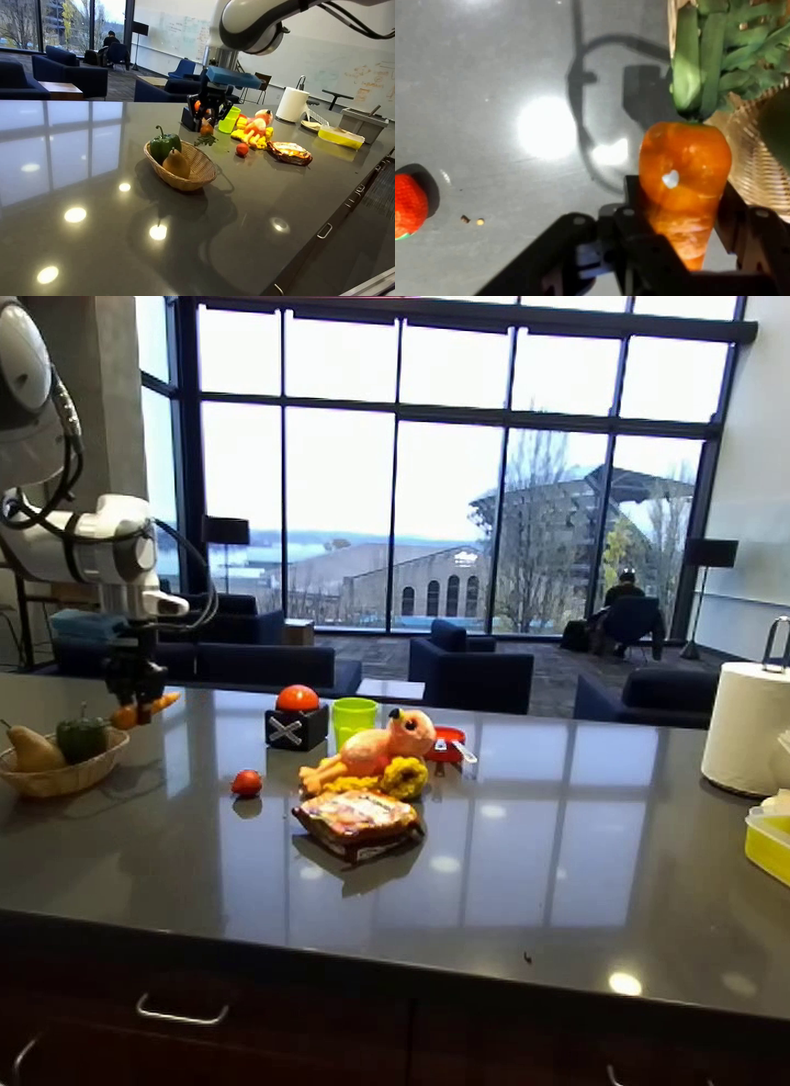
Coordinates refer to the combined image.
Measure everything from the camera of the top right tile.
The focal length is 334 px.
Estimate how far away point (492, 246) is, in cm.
29.8
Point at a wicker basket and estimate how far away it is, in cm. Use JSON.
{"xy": [768, 182], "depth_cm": 23.9}
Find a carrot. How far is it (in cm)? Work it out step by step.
Position in the image: (684, 175)
Edges: (638, 181), (719, 203)
Size in pixels = sqrt((719 - 638)^2 + (203 - 181)^2) = 84 px
Real size ≈ 3.5 cm
Distance = focal length * real size / size in pixels = 334 * 3.5 / 84 = 13.9 cm
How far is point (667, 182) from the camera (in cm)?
13.4
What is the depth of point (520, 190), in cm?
28.0
